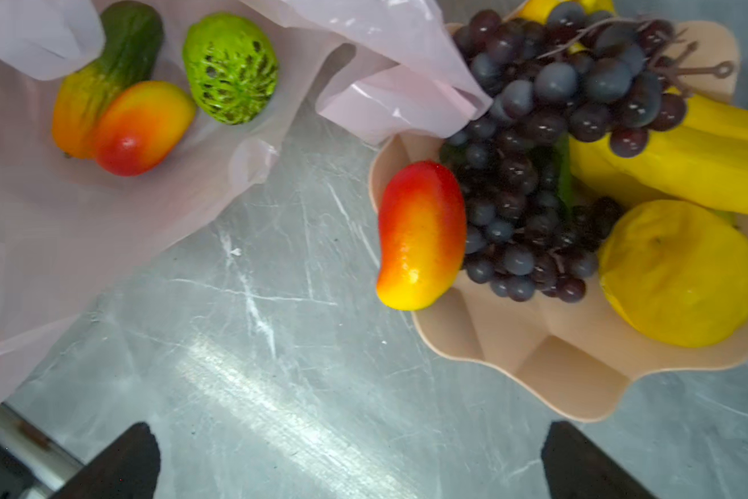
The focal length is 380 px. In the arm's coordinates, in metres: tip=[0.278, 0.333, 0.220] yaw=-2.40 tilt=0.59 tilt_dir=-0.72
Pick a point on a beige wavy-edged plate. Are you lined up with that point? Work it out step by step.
Beige wavy-edged plate: at (561, 365)
Going straight down, the gripper lands at: (378, 329)
Gap right in the image ≈ 0.119 m
Gap up in the image ≈ -0.012 m
Image right, in the arm's axes = (cos(yaw), sin(yaw)) = (cos(-2.40), sin(-2.40)) = (-0.737, -0.675)
Image up, in the arm's axes = (-sin(yaw), cos(yaw)) = (0.675, -0.737)
Move = gap right × image right + gap up × image up = 0.119 × (-0.737, -0.675) + (-0.012) × (0.675, -0.737) = (-0.096, -0.071) m
New position = tip + move = (0.278, 0.333) + (-0.096, -0.071) = (0.182, 0.262) m
Distance to move = √((-0.096)² + (-0.071)²) = 0.119 m
Lined up (within 0.02 m)? 0.119 ≥ 0.02, so no
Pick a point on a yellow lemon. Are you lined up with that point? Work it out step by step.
Yellow lemon: at (679, 275)
Going straight down, the gripper lands at: (378, 329)
Gap right in the image ≈ 0.160 m
Gap up in the image ≈ 0.041 m
Image right, in the arm's axes = (cos(yaw), sin(yaw)) = (cos(-2.40), sin(-2.40)) = (-0.737, -0.675)
Image up, in the arm's axes = (-sin(yaw), cos(yaw)) = (0.675, -0.737)
Move = gap right × image right + gap up × image up = 0.160 × (-0.737, -0.675) + 0.041 × (0.675, -0.737) = (-0.090, -0.138) m
New position = tip + move = (0.278, 0.333) + (-0.090, -0.138) = (0.188, 0.195) m
Distance to move = √((-0.090)² + (-0.138)²) = 0.165 m
Lined up (within 0.02 m)? 0.165 ≥ 0.02, so no
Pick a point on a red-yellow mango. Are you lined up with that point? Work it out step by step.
Red-yellow mango: at (143, 126)
Going straight down, the gripper lands at: (378, 329)
Gap right in the image ≈ -0.175 m
Gap up in the image ≈ 0.140 m
Image right, in the arm's axes = (cos(yaw), sin(yaw)) = (cos(-2.40), sin(-2.40)) = (-0.737, -0.675)
Image up, in the arm's axes = (-sin(yaw), cos(yaw)) = (0.675, -0.737)
Move = gap right × image right + gap up × image up = -0.175 × (-0.737, -0.675) + 0.140 × (0.675, -0.737) = (0.223, 0.015) m
New position = tip + move = (0.278, 0.333) + (0.223, 0.015) = (0.501, 0.348) m
Distance to move = √(0.223² + 0.015²) = 0.224 m
Lined up (within 0.02 m)? 0.224 ≥ 0.02, so no
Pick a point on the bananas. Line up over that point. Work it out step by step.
Bananas: at (746, 170)
Going straight down, the gripper lands at: (378, 329)
Gap right in the image ≈ 0.191 m
Gap up in the image ≈ 0.091 m
Image right, in the arm's axes = (cos(yaw), sin(yaw)) = (cos(-2.40), sin(-2.40)) = (-0.737, -0.675)
Image up, in the arm's axes = (-sin(yaw), cos(yaw)) = (0.675, -0.737)
Move = gap right × image right + gap up × image up = 0.191 × (-0.737, -0.675) + 0.091 × (0.675, -0.737) = (-0.079, -0.196) m
New position = tip + move = (0.278, 0.333) + (-0.079, -0.196) = (0.199, 0.137) m
Distance to move = √((-0.079)² + (-0.196)²) = 0.211 m
Lined up before the move (within 0.02 m)? 0.211 ≥ 0.02, so no
